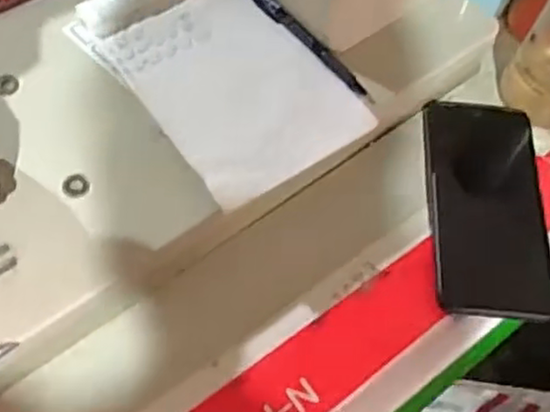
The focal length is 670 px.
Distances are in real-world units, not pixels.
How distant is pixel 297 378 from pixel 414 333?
0.082m

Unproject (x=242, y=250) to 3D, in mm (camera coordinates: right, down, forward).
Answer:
(-23, 30, 463)

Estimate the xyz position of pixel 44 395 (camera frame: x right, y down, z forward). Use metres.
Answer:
(-0.143, 0.117, 0.418)

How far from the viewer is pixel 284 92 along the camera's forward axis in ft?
1.531

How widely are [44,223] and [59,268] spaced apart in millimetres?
32

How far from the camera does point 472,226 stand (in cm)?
66.2

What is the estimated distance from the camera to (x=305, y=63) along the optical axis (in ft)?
1.571

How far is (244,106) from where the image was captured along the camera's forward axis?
0.458m

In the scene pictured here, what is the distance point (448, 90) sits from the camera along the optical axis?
1.770ft

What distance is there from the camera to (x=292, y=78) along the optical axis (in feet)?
1.549

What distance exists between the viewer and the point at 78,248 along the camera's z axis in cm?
41.3

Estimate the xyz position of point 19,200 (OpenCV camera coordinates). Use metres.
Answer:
(-0.163, -0.004, 0.419)

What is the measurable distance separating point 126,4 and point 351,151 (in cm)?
19.9

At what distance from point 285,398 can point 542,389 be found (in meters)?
0.706

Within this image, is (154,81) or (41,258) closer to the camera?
(41,258)

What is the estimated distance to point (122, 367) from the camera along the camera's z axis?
429mm

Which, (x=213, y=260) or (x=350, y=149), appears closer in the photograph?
(x=213, y=260)

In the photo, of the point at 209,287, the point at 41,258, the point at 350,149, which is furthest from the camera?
the point at 350,149

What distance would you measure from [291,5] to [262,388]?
26.5 cm

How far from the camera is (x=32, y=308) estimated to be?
0.396m

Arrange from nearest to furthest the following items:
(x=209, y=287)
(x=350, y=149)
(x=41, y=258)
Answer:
(x=41, y=258), (x=209, y=287), (x=350, y=149)

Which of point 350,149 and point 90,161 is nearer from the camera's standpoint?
point 90,161

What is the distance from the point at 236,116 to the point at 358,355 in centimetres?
17.5
